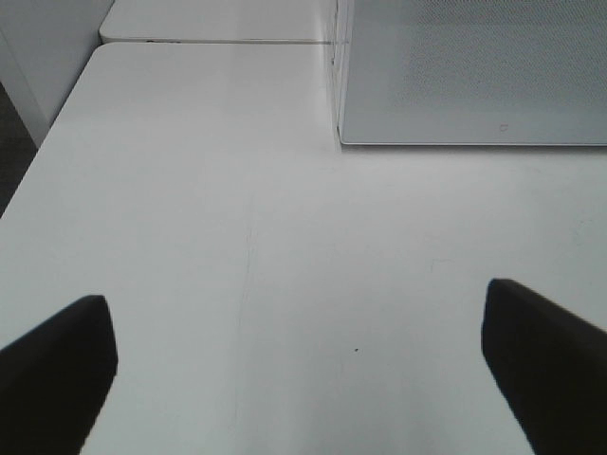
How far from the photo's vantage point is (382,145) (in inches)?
21.44

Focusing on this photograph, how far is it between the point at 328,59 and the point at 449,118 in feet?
0.77

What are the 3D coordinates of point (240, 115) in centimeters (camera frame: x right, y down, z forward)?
(-7.7, -11.5, 58.6)

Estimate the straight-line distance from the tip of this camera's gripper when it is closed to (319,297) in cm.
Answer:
29.8

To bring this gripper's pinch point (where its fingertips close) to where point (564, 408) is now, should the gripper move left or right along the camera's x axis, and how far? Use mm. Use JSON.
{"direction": "right", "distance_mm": 50}

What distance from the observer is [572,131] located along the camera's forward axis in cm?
51.7

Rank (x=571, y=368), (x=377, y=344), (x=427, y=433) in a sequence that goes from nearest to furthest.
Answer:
(x=571, y=368) → (x=427, y=433) → (x=377, y=344)

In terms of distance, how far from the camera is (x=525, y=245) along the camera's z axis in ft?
1.48

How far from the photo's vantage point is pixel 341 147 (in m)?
0.55

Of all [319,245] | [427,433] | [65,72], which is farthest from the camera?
[65,72]

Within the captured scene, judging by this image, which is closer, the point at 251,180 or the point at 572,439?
the point at 572,439

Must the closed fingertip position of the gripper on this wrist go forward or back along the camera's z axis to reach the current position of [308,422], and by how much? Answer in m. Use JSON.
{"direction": "forward", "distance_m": 0.225}

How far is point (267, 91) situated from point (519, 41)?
30.6 cm

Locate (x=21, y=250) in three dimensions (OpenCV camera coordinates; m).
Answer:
(-0.266, 0.042, 0.449)

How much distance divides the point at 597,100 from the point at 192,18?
22.61 inches

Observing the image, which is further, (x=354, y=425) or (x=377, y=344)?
(x=377, y=344)

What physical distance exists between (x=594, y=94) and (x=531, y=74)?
0.248ft

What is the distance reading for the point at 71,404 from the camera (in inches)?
3.93

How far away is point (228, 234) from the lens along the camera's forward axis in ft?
1.51

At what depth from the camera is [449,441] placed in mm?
337

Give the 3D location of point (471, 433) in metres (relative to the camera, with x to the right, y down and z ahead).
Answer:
(0.123, 0.164, 0.341)

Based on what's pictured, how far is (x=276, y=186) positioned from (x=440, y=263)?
0.611 ft

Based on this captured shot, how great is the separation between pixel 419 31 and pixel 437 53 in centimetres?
3.2

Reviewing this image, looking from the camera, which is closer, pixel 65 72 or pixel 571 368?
pixel 571 368

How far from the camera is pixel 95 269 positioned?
0.43 m

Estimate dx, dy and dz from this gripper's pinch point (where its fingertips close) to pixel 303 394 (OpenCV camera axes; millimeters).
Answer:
(2, 112, 238)

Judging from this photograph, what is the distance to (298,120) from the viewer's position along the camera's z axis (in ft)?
1.89
